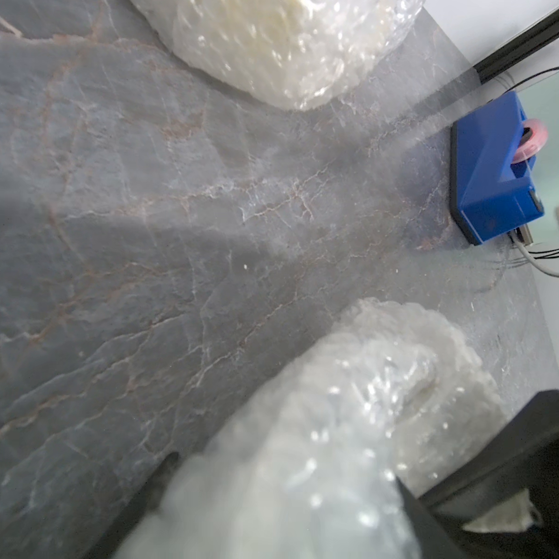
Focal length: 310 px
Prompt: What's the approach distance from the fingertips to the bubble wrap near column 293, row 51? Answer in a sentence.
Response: The fingertips would come level with the bubble wrap near column 293, row 51 after a forward move of 53 millimeters.

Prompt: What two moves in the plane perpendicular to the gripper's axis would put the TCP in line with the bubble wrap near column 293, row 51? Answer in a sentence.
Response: In the gripper's own frame, pointing the fingers straight at the bubble wrap near column 293, row 51 calls for a shift of 7 millimeters right and 104 millimeters up.

